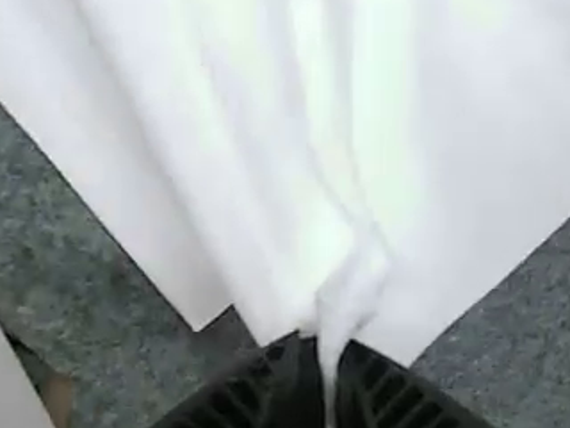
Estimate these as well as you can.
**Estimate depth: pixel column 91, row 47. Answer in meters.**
around 0.165 m

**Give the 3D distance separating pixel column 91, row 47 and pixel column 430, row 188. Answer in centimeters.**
around 7.5 cm

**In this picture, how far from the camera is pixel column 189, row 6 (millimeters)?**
around 156 mm

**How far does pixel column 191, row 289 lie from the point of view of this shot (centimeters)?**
around 18.6 cm

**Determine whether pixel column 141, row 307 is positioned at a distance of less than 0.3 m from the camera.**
yes

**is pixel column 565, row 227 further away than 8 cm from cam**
yes

